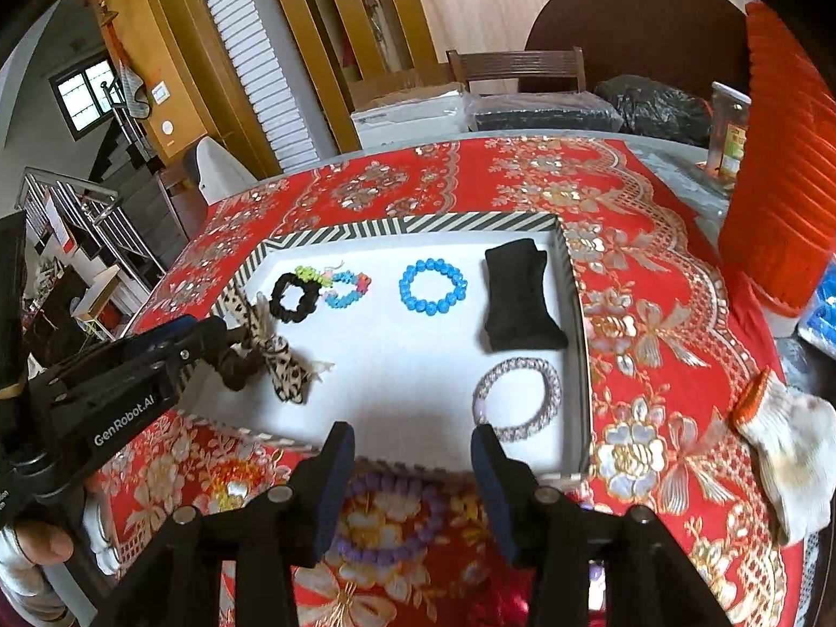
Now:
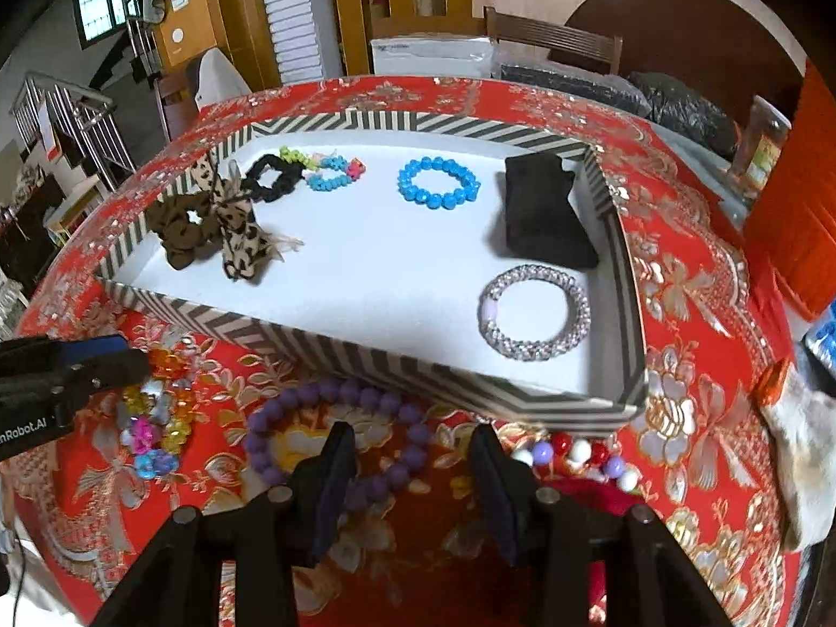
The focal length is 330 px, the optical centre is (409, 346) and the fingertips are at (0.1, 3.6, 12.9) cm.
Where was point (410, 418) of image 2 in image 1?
[430, 496]
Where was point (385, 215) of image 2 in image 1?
[394, 327]
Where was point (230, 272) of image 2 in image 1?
[282, 396]
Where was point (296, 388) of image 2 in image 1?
[350, 482]
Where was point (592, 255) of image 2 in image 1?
[562, 337]
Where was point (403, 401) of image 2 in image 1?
[424, 485]
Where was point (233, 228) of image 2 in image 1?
[276, 359]
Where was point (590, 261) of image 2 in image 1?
[561, 343]
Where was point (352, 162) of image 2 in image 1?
[359, 276]
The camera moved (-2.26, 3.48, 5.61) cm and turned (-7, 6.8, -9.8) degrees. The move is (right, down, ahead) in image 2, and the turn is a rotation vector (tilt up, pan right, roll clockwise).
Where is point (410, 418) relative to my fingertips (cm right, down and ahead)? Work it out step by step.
In image 1: (430, 496)
Lens distortion: small
Without the rotation = (430, 496) rotated by (7, -6.8, 9.8) degrees = (369, 448)
Shift in x = 369 - 410 = -41 px
Pixels from centre = 369 - 409 = -40 px
Depth = (focal length * move right - pixels from centre * move ahead) / shift = (330 * (-2.26) - (-40) * 5.61) / (-41) = (-745.8 - (-224.4)) / (-41) = -521.4 / (-41) = 12.7 cm
Right of the camera = (x - centre x) * depth / focal length = (410 - 409) * 12.7 / 330 = 0.0 cm
Down from the camera = (y - centre y) * depth / focal length = (418 - 346) * 12.7 / 330 = 2.8 cm
From the fingertips = (right, down, depth) - fingertips = (0.0, 2.8, 12.7) - (0.1, 3.6, 12.9) = (-0.1, -0.8, -0.2) cm
Between the fingers? yes
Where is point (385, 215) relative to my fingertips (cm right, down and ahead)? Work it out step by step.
In image 1: (394, 327)
Lens distortion: too large to triangulate
Estimated depth ≈ 20.2 cm
Right of the camera ≈ -1.5 cm
Down from the camera ≈ -8.5 cm
From the fingertips = (right, down, depth) - fingertips = (-1.5, -8.5, 20.2) - (0.1, 3.6, 12.9) = (-1.6, -12.1, 7.3) cm
Between the fingers? no
